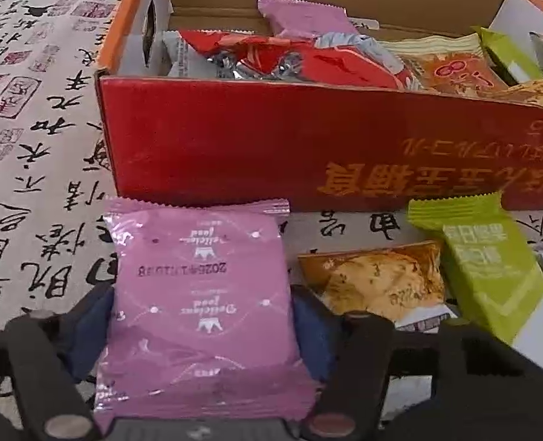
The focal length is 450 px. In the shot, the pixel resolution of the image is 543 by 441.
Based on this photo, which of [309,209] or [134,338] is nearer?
[134,338]

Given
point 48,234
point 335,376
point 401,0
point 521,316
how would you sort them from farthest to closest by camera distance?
point 401,0 → point 48,234 → point 521,316 → point 335,376

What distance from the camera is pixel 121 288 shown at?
137mm

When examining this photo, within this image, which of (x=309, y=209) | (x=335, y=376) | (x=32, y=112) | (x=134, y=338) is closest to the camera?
(x=335, y=376)

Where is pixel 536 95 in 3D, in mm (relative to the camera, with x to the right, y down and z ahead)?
(146, -63, 208)

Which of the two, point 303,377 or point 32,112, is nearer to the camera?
point 303,377

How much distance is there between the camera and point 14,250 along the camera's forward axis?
0.17 metres

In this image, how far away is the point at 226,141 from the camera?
165 mm

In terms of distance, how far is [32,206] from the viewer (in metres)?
0.19

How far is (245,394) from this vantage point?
124 millimetres

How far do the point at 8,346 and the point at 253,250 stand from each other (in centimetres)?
9.0

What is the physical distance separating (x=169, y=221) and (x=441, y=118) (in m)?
0.11

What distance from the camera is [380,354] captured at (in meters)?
0.09

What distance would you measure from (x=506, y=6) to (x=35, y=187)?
40.8 cm

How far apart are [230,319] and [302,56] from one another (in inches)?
3.63

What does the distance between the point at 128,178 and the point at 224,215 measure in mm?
45

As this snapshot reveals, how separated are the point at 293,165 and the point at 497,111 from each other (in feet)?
0.29

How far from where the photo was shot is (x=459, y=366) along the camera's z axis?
7.9 centimetres

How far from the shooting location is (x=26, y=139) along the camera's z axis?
0.711ft

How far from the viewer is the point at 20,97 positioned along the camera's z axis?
0.24 meters

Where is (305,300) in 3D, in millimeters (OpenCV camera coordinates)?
(10, 24, 133)

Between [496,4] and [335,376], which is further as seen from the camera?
[496,4]

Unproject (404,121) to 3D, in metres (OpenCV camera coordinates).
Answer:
(0.051, -0.037, 0.164)
